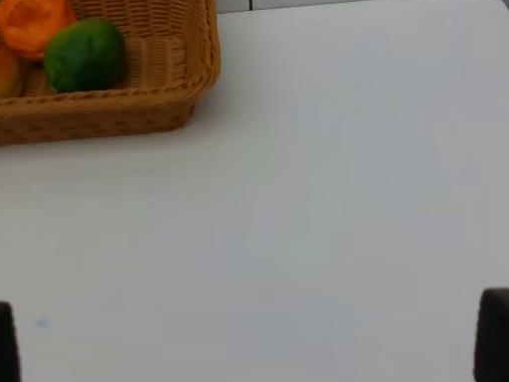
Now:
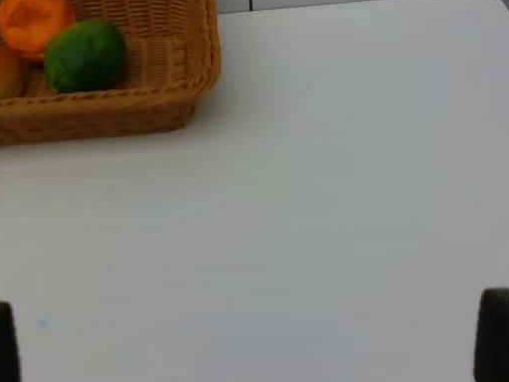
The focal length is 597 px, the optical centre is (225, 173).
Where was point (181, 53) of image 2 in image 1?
[181, 52]
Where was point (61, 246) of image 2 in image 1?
[60, 245]
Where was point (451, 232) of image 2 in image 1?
[452, 231]
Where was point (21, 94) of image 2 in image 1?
[21, 93]
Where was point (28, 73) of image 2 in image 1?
[27, 72]
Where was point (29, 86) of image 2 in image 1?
[28, 85]
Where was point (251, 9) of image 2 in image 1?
[251, 8]
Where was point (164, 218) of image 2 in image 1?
[164, 217]
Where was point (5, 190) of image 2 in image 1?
[4, 190]
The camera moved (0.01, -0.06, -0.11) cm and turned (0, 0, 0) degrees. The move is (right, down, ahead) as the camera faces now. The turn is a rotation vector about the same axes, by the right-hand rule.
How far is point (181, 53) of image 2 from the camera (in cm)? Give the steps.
Same point in image 1: (181, 52)
Lens distortion: small
With the camera's turn undone = (181, 52) rotated by (0, 0, 0) degrees = (181, 52)
Parallax in y = 52 − 53 = -1 px, too small to triangulate
Estimated depth ≈ 61.6 cm
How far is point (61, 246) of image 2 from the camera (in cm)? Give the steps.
Same point in image 1: (60, 245)
Lens distortion: small
With the camera's turn undone = (60, 245) rotated by (0, 0, 0) degrees = (60, 245)
Parallax in x = 60 − 61 = -1 px, too small to triangulate
Estimated depth ≈ 46.8 cm
